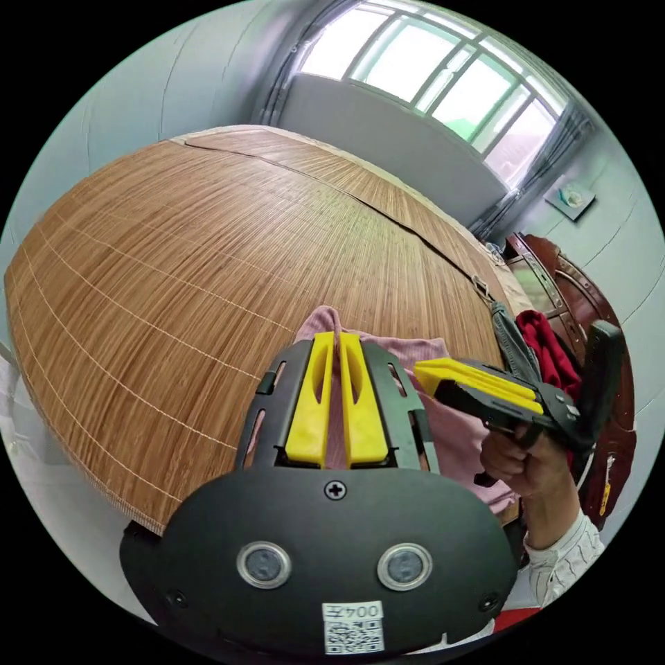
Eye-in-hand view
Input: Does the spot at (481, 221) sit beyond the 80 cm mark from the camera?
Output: yes
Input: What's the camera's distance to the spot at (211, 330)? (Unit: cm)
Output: 19.9 cm
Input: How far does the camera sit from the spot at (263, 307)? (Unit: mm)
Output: 241 mm
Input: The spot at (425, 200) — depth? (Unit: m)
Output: 1.087 m
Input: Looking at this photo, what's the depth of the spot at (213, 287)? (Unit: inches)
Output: 8.8 in
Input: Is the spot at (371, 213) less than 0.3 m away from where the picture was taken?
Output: no
